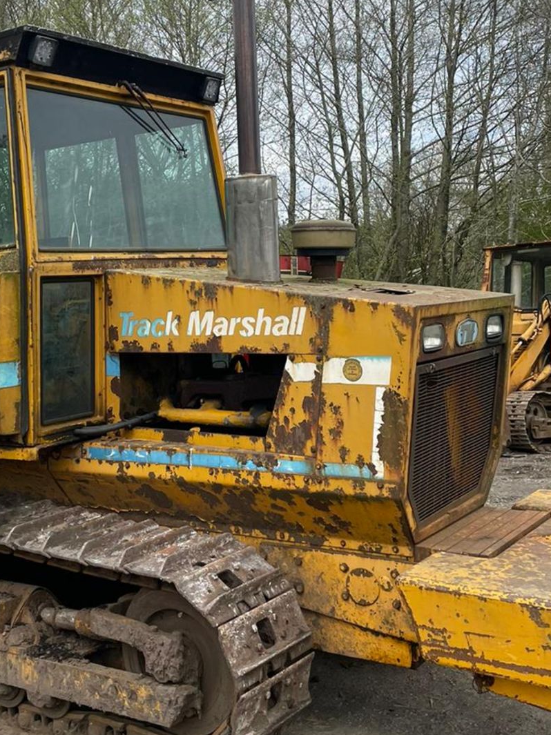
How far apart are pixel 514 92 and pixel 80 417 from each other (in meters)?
14.4

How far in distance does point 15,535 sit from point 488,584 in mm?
1831

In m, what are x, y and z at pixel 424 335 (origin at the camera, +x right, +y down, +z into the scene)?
(0.55, -0.12, 3.65)

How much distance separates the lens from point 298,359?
146 inches

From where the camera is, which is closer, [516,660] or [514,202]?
[516,660]

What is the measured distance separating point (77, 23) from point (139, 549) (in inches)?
658

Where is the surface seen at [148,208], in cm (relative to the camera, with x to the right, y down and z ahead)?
(-60, -76, 455)

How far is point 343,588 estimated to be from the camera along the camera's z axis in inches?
147

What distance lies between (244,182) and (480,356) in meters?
1.31

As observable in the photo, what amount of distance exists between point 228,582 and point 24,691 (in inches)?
47.5

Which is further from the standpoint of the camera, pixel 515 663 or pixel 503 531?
pixel 503 531

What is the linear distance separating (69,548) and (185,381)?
3.04ft

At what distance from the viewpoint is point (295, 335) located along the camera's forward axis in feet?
12.1

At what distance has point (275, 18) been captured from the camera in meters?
17.6

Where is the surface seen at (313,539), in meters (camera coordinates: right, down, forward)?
(0.14, 0.66, 3.83)

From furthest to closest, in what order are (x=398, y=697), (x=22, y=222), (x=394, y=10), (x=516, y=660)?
(x=394, y=10) > (x=398, y=697) > (x=22, y=222) > (x=516, y=660)

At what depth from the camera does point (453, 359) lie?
157 inches

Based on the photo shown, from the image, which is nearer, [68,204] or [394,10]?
[68,204]

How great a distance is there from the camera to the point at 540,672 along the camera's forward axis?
3.18 m

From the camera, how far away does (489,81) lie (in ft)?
54.8

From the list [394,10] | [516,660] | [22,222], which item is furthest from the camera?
[394,10]

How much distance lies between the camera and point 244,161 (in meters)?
4.43

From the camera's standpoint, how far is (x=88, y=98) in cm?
424
